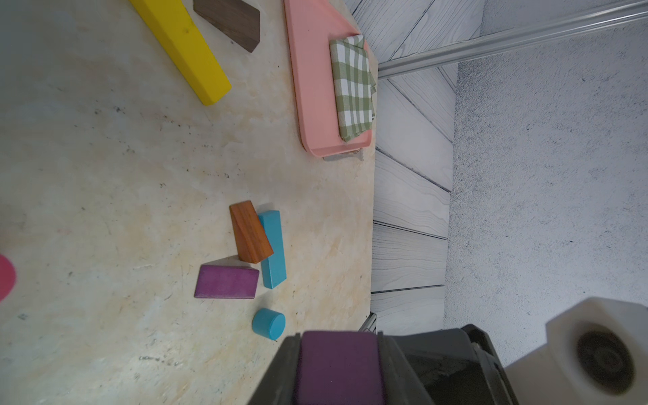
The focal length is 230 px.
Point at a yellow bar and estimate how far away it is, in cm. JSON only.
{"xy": [165, 16], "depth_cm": 16.7}
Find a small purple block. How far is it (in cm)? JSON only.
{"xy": [223, 281], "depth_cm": 22.7}
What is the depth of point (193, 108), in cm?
20.4
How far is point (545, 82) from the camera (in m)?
0.549
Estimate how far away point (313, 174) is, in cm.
39.3
